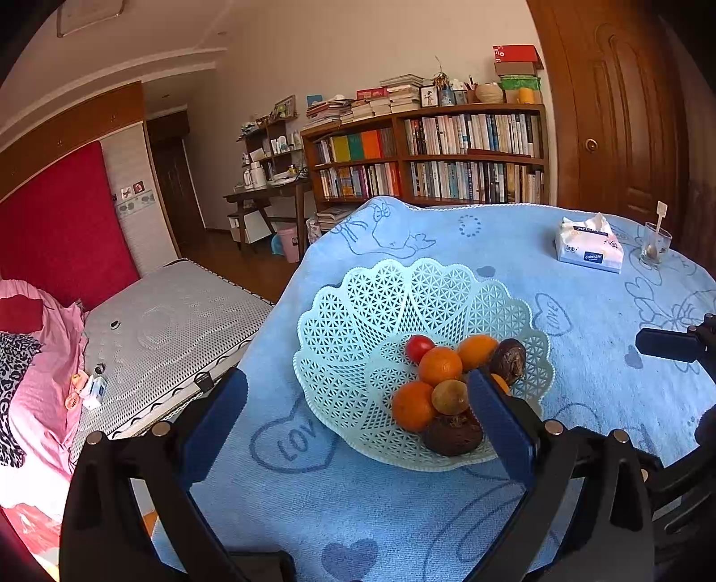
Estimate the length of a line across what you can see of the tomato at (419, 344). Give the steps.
Physical size: about 2.5 cm
Edge pixels: (407, 357), (427, 337)
Apparent size = sqrt((427 - 407)^2 + (357 - 337)^2) = 28 px
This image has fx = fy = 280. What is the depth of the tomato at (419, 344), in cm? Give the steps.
Distance = focal length * physical size / apparent size = 280 * 2.5 / 28 = 25.0 cm
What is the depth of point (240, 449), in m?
0.16
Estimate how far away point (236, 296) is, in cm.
124.2
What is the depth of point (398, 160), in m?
1.45
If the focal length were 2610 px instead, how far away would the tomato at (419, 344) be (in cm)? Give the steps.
Distance = focal length * physical size / apparent size = 2610 * 2.5 / 28 = 233.0 cm
